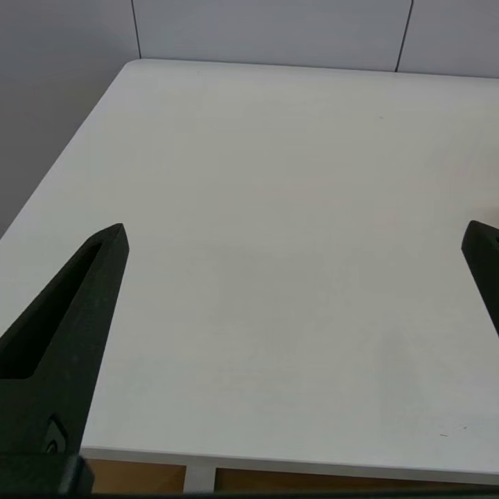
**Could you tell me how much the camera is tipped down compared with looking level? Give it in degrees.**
43°.

